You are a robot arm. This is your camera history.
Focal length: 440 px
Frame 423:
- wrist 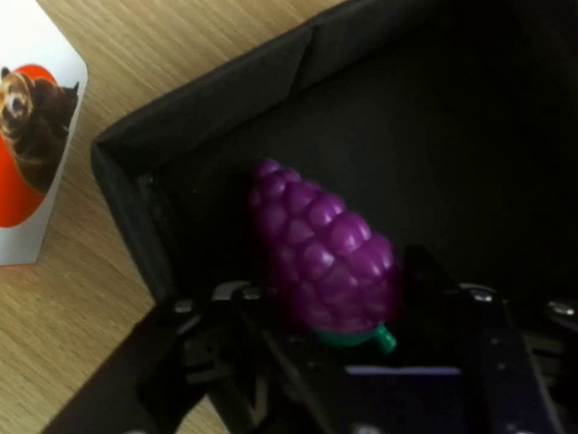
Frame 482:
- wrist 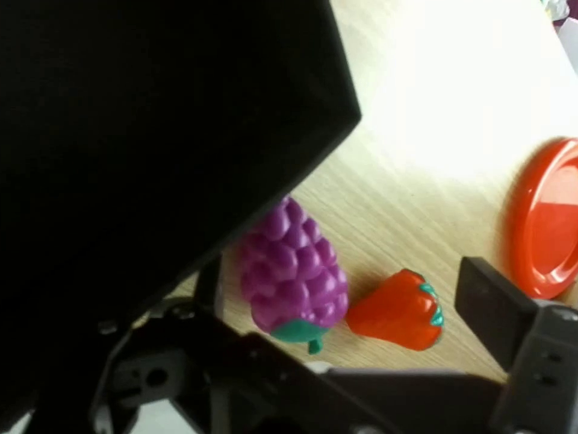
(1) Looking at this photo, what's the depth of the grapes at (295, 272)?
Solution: approx. 18.2 cm
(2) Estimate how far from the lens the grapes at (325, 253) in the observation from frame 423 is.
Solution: approx. 15.2 cm
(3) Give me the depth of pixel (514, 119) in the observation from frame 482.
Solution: approx. 31.8 cm
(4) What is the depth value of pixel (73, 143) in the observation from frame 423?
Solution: approx. 18.7 cm
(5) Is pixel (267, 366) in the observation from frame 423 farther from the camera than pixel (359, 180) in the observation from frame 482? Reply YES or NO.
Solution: NO
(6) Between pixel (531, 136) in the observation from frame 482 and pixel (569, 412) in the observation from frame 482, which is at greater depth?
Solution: pixel (531, 136) in the observation from frame 482
